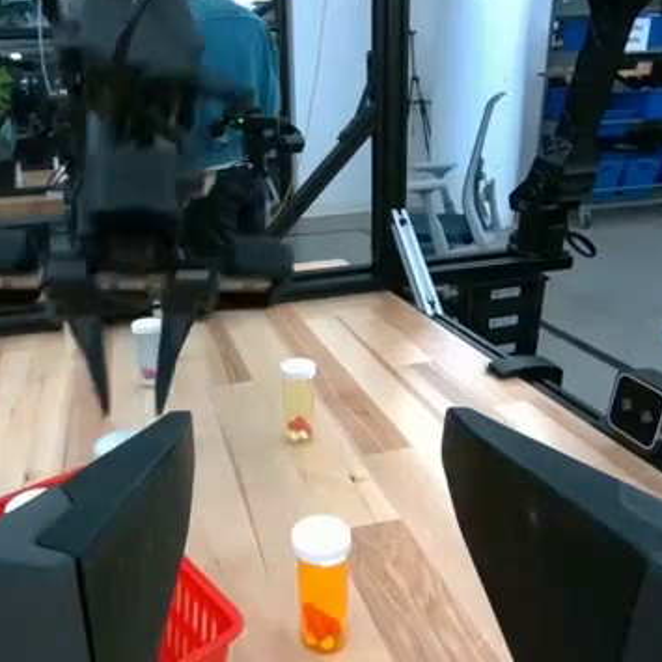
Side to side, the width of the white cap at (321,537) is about 27 mm.
